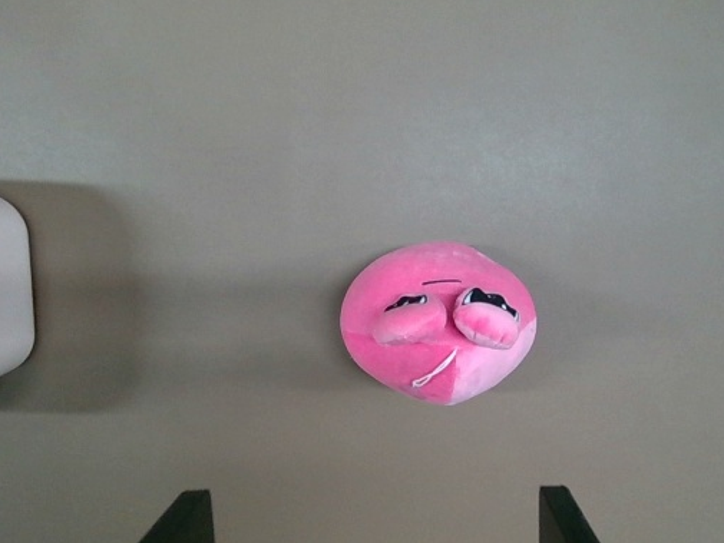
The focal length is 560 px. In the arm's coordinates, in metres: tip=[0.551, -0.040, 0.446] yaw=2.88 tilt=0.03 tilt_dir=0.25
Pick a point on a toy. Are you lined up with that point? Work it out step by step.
Toy: pixel (436, 318)
Where the gripper would land: (405, 328)
Offset right in the image: about 0.024 m
Offset up in the image: about 0.006 m
Image right, in the arm's axes = (cos(yaw), sin(yaw)) = (cos(2.88), sin(2.88)) = (-0.966, 0.259)
Image up, in the arm's axes = (-sin(yaw), cos(yaw)) = (-0.259, -0.966)
Move = offset right * image right + offset up * image up = 0.024 * (-0.966, 0.259) + 0.006 * (-0.259, -0.966) = (-0.025, 0.000) m
Goal = tip + move = (0.551, -0.040) + (-0.025, 0.000) = (0.526, -0.040) m
Distance to move = sqrt((-0.025)^2 + 0.000^2) = 0.025 m
Lined up (within 0.02 m)? 0.025 >= 0.02, so no
